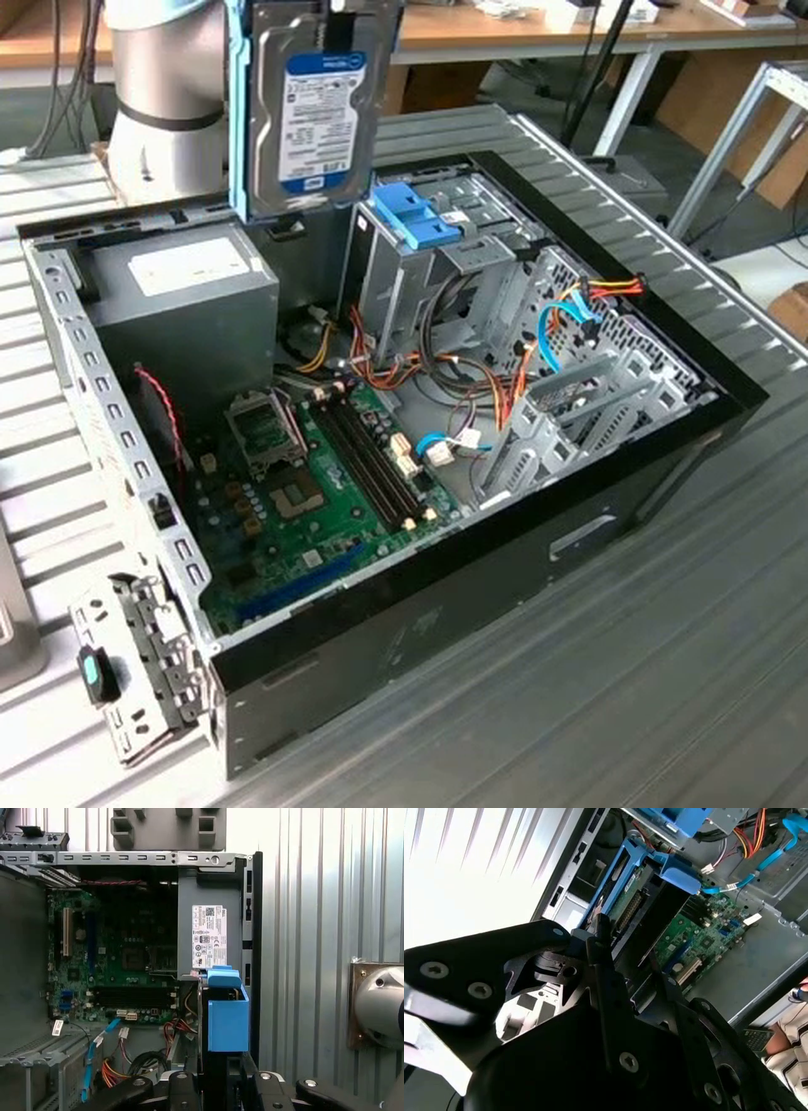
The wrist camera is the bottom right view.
Out of point (791, 1025) and point (521, 878), closest to the camera is point (521, 878).
Point (763, 990) is at a depth of 36 centimetres.
How much farther point (414, 843) is than point (784, 911) from the camera: 10 centimetres.
The depth at point (507, 841) is 41 centimetres.
Straight-line distance, point (784, 911) to point (507, 841): 42 centimetres.
Point (510, 1057) sits 6 centimetres from the camera.
